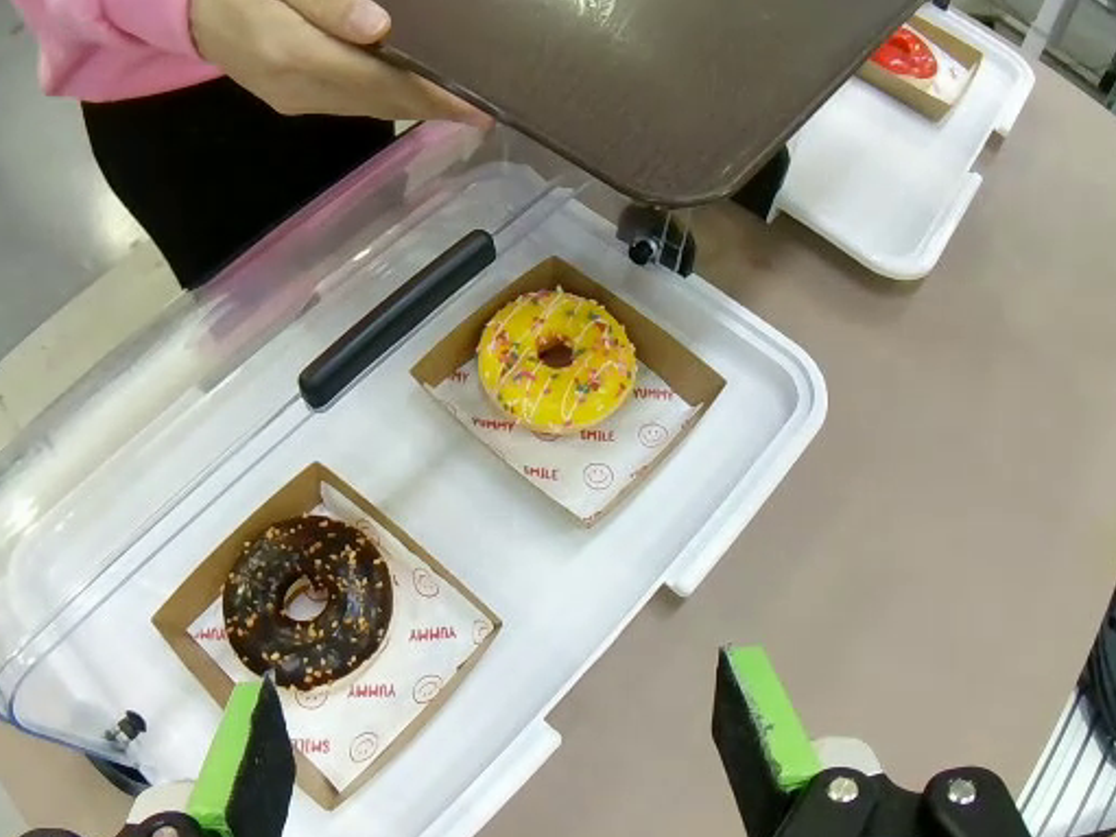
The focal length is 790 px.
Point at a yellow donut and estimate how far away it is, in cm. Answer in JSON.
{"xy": [558, 363], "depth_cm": 46.8}
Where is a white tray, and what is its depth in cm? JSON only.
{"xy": [562, 582], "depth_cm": 43.1}
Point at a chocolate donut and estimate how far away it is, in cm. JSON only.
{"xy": [315, 652], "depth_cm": 38.4}
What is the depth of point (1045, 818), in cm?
47.8
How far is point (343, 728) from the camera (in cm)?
39.5
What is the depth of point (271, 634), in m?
0.392
